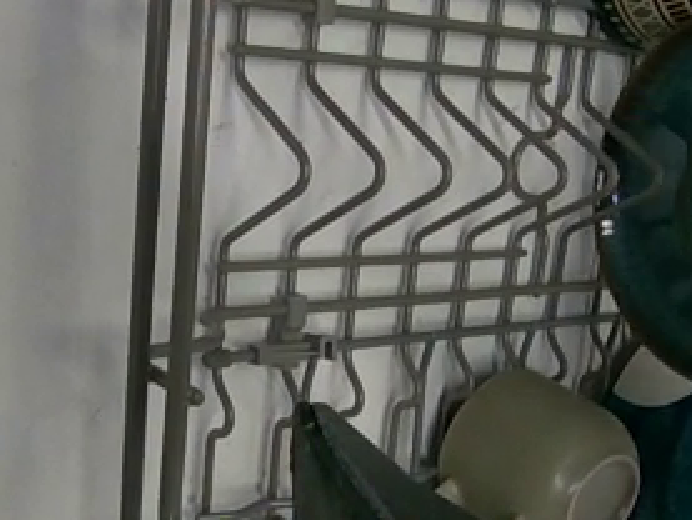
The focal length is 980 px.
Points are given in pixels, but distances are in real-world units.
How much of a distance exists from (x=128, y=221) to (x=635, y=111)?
22.3 centimetres

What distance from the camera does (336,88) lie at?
34.7 centimetres

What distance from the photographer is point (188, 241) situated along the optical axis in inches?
9.12

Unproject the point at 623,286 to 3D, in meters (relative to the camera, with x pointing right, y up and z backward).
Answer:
(0.112, -0.011, -0.429)

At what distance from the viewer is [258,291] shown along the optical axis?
34.1 centimetres

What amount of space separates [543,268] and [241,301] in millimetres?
155

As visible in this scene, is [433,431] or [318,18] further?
[433,431]

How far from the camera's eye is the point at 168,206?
31.2 cm

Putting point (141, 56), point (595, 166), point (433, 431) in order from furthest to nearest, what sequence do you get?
point (595, 166)
point (433, 431)
point (141, 56)

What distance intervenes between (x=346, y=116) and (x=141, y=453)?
13.5cm

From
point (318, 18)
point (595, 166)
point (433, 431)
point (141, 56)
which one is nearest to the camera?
point (141, 56)

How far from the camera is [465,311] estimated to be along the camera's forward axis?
1.346 feet

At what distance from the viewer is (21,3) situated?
0.888ft

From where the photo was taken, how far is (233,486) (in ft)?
1.146

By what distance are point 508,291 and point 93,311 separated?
18.5 centimetres

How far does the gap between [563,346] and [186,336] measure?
0.259 metres

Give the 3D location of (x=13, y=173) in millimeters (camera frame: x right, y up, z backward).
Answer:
(-98, 26, -278)

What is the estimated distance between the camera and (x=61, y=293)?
0.295 m

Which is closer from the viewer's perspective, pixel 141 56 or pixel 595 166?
pixel 141 56

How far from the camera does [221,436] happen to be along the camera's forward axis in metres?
0.336

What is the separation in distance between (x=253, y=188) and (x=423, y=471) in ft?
0.471

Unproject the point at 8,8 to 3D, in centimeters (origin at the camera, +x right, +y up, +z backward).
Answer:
(-9.5, 7.2, -26.9)
